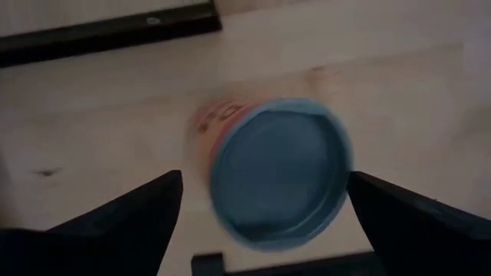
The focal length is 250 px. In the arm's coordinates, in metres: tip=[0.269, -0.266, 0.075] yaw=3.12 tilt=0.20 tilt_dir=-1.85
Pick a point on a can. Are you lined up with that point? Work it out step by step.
Can: at (280, 172)
Where the gripper would land: (268, 180)
Gap right in the image ≈ 0.006 m
Gap up in the image ≈ 0.003 m
Image right, in the arm's axes = (cos(yaw), sin(yaw)) = (cos(3.12), sin(3.12)) = (-1.000, 0.022)
Image up, in the arm's axes = (-sin(yaw), cos(yaw)) = (-0.022, -1.000)
Move = gap right × image right + gap up × image up = 0.006 × (-1.000, 0.022) + 0.003 × (-0.022, -1.000) = (-0.006, -0.003) m
Goal = tip + move = (0.269, -0.266) + (-0.006, -0.003) = (0.263, -0.269) m
Distance to move = √((-0.006)² + (-0.003)²) = 0.007 m
Lined up (within 0.02 m)? 0.007 < 0.02, so yes
